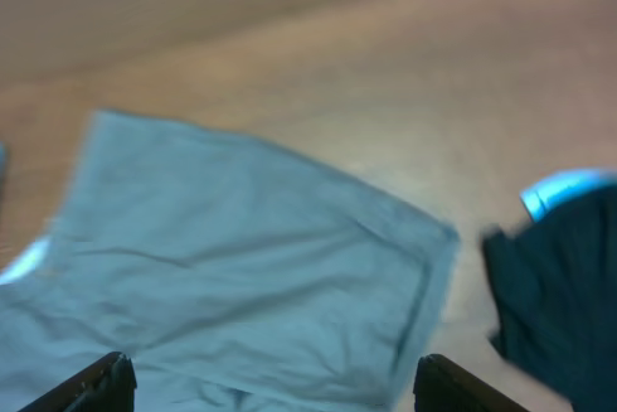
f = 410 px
Operator: How far must I push the gripper forward so the fingertips line up with the cloth at (x=242, y=268)?
Robot: Approx. 14.4 inches
Operator: How far must I push the gripper forward so the fingertips line up with the black garment at (x=586, y=272)?
Robot: Approx. 11.2 inches
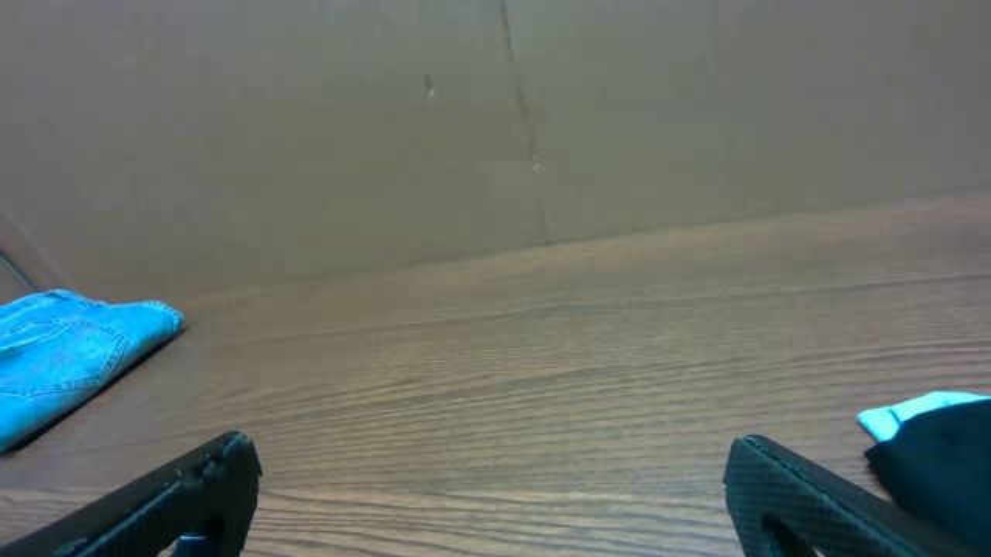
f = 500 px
Operator: How far must I push the gripper forward so the fingertips line up with the black garment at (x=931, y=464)?
Robot: Approx. 4.5 inches
Operator: How far must I push the gripper forward so the fingertips line up with the cloth at (x=883, y=420)?
Robot: Approx. 6.3 inches
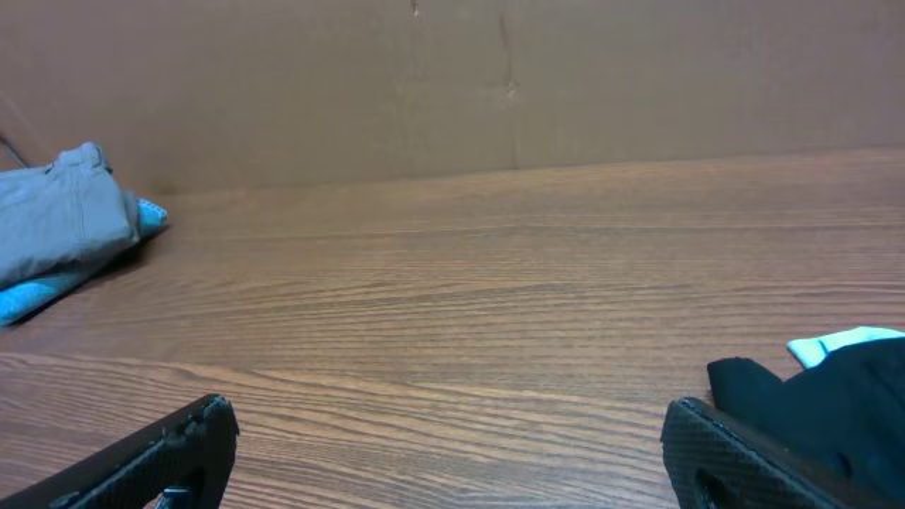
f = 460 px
Operator: How far must I push the gripper forward so the fingertips line up with the black garment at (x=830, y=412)?
Robot: Approx. 4.4 inches
